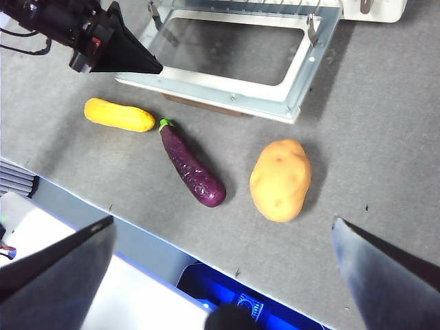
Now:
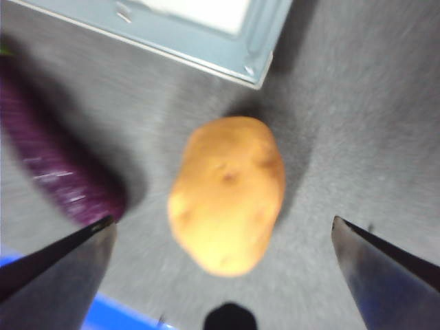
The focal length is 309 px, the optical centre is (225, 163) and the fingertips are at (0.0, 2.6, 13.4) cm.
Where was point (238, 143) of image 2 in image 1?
[284, 145]
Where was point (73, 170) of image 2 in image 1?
[201, 170]
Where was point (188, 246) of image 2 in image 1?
[259, 196]
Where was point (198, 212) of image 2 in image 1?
[264, 176]
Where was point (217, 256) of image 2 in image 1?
[273, 200]
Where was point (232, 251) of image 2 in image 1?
[281, 197]
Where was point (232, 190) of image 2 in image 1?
[280, 164]
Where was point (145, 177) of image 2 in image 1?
[236, 185]
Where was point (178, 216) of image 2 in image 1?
[254, 181]
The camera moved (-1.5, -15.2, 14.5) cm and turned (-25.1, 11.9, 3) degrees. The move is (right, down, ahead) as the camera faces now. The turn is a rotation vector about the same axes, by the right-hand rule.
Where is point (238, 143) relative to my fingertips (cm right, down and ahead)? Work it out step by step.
Same point in image 1: (284, 145)
Lens distortion: small
Corrected for the turn = (284, 145) rotated by (25.1, -11.9, -3) degrees = (217, -5)
Parallax in y = -5 - 143 = -148 px
Pixels from centre = -5 - 163 = -168 px
Depth = (focal length * move down - pixels from centre * move ahead) / parallax = (309 * (-15.2) - (-168) * 14.5) / (-148) = (-4696.8 - (-2436)) / (-148) = -2260.8 / (-148) = 15.3 cm
Right of the camera = (x - centre x) * depth / focal length = (238 - 225) * 15.3 / 309 = 0.6 cm
Down from the camera = (y - centre y) * depth / focal length = (143 - 163) * 15.3 / 309 = -1.0 cm
Offset = (right, down, depth) - fingertips = (0.6, -1.0, 15.3) - (0.0, 2.6, 13.4) = (0.6, -3.6, 1.9) cm
If I closed now, would that point be between the fingertips? no
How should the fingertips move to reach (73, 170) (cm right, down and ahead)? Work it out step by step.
Same point in image 1: (201, 170)
Lens distortion: small
Corrected for the turn = (201, 170) rotated by (25.1, -11.9, -3) degrees = (124, 27)
Parallax in y = 27 - 170 = -143 px
Pixels from centre = 27 - 163 = -136 px
Depth = (focal length * move down - pixels from centre * move ahead) / parallax = (309 * (-15.2) - (-136) * 14.5) / (-143) = (-4696.8 - (-1972)) / (-143) = -2724.8 / (-143) = 19.1 cm
Right of the camera = (x - centre x) * depth / focal length = (73 - 225) * 19.1 / 309 = -9.4 cm
Down from the camera = (y - centre y) * depth / focal length = (170 - 163) * 19.1 / 309 = 0.4 cm
Offset = (right, down, depth) - fingertips = (-9.4, 0.4, 19.1) - (0.0, 2.6, 13.4) = (-9.4, -2.2, 5.7) cm
If I closed now, would that point be between the fingertips? no
